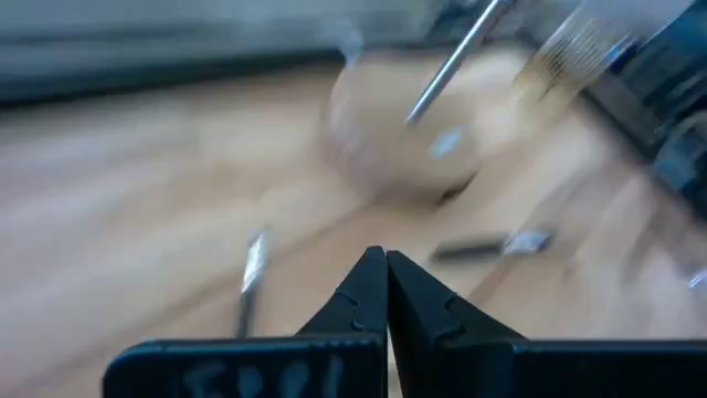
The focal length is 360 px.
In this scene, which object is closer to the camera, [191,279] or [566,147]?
[191,279]

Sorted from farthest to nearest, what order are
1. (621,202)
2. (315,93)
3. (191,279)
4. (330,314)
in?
(621,202), (315,93), (191,279), (330,314)

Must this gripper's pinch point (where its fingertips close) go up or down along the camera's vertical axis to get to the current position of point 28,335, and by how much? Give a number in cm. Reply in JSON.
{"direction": "down", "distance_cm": 3.3}

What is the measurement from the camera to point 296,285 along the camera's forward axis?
204 millimetres

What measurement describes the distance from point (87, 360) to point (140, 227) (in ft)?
0.216

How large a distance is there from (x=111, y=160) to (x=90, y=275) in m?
0.070

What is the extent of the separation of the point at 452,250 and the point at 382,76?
15.7 centimetres

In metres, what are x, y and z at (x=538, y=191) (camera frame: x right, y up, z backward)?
(0.192, 0.011, -0.377)

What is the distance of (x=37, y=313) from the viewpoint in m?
0.143

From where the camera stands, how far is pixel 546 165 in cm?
41.5

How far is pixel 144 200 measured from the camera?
193 millimetres

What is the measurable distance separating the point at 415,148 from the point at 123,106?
0.201m

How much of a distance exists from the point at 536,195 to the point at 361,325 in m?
0.361

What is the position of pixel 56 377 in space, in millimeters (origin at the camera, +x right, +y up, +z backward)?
(-114, -66, -134)

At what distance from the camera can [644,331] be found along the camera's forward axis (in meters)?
0.321

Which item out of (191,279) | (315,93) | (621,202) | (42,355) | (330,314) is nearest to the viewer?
(330,314)

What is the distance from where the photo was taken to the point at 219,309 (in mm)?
177

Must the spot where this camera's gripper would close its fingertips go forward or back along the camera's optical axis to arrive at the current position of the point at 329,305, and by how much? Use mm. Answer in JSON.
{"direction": "back", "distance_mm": 40}

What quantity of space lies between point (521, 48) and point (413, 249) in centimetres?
49.1

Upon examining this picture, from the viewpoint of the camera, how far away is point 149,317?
0.526ft

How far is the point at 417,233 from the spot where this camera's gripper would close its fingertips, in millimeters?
169

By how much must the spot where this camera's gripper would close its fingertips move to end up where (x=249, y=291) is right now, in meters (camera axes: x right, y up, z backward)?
(-0.067, -0.028, -0.080)

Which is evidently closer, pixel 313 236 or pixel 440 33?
pixel 313 236

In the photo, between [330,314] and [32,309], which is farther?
[32,309]

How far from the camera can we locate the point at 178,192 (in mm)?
206

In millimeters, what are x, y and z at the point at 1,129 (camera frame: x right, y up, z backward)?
(-182, 37, -181)

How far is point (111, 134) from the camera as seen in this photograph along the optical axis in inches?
8.20
